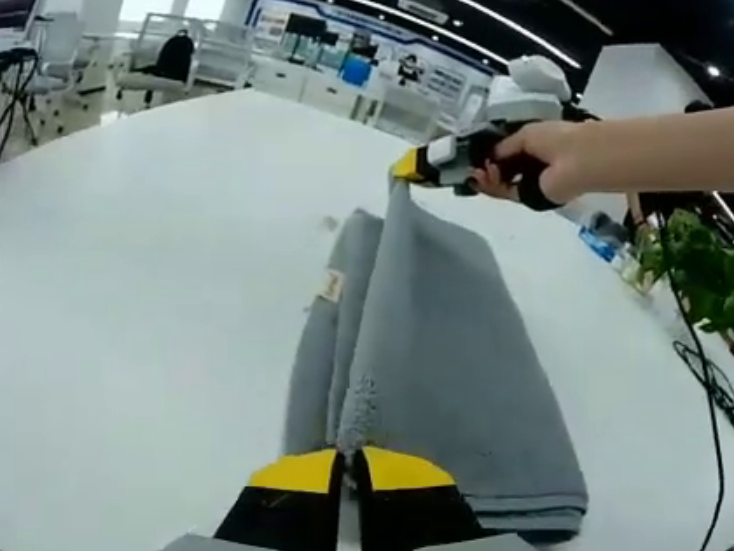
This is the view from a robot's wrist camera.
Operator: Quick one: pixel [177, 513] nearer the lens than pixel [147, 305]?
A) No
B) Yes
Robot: B)
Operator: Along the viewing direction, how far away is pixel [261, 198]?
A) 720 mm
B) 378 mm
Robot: B)
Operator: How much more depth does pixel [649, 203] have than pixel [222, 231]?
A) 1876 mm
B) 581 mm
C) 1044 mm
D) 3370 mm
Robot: C)
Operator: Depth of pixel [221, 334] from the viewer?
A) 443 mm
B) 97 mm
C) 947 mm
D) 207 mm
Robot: D)
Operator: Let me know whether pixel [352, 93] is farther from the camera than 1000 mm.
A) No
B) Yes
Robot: B)
